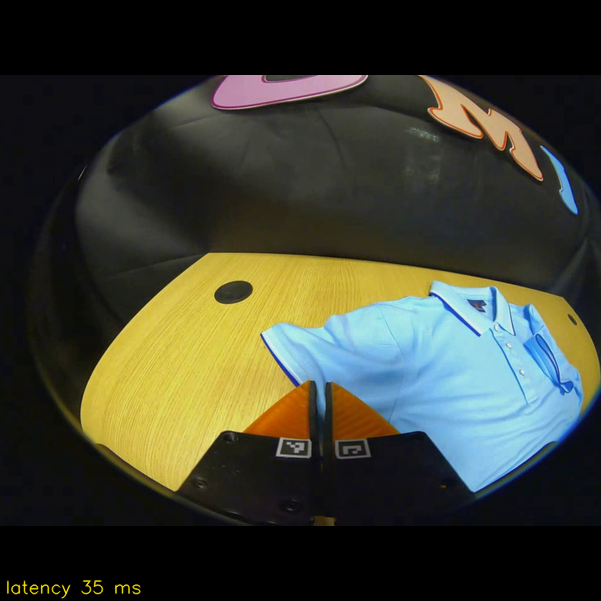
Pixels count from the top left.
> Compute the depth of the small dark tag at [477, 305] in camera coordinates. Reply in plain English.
Approximately 209 millimetres.
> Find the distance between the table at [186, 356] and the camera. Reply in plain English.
165 millimetres or so.
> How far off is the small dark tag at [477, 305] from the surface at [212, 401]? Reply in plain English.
The distance is about 348 millimetres.
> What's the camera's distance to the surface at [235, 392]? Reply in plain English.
138 millimetres or so.
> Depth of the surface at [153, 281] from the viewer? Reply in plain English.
The depth is 383 millimetres.
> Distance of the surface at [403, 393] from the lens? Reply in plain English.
I'd say 129 millimetres.
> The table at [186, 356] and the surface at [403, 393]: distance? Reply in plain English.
Around 197 millimetres.
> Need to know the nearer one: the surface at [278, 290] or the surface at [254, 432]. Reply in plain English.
It's the surface at [254, 432].
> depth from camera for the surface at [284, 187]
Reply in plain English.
Roughly 248 millimetres from the viewpoint.
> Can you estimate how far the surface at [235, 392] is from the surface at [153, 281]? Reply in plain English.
Approximately 411 millimetres.
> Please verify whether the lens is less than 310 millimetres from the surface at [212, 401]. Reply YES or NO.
YES.
